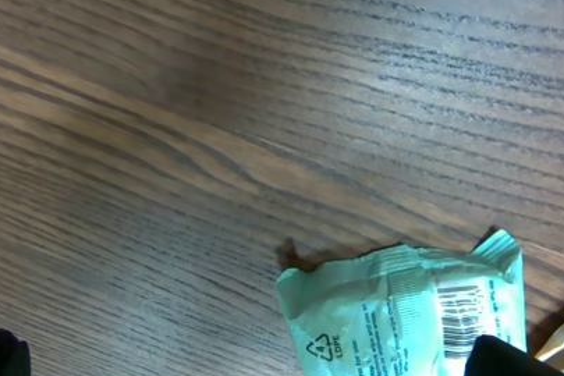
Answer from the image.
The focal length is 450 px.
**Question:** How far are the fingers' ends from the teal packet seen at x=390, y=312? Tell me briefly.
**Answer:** About 0.072 m.

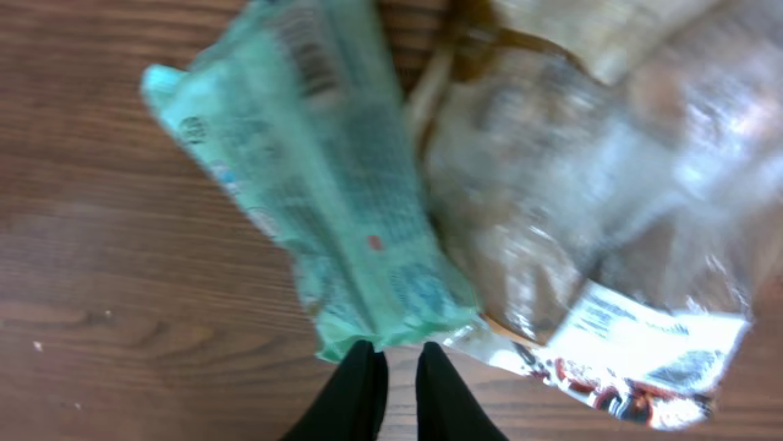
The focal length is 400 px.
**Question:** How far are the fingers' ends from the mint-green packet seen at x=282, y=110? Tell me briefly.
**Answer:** About 0.077 m.

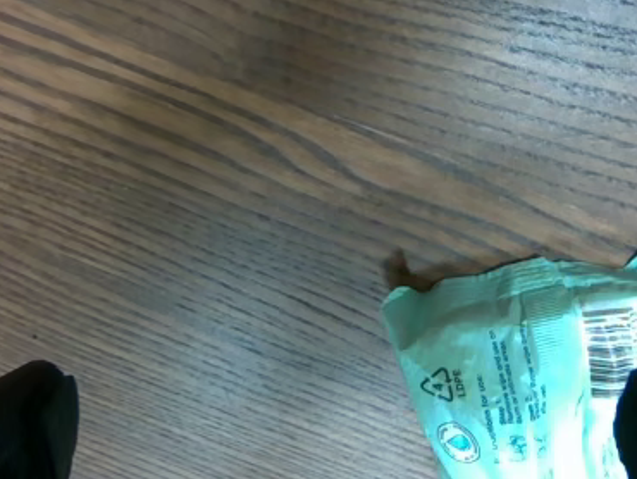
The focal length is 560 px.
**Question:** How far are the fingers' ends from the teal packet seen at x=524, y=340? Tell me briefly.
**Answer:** About 0.072 m.

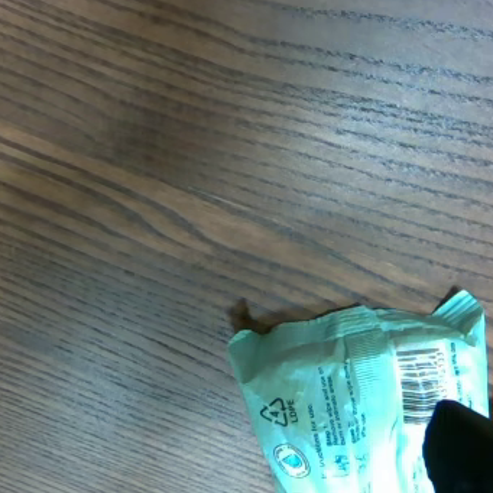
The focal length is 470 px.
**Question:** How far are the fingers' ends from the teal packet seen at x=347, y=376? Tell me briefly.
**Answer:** About 0.072 m.

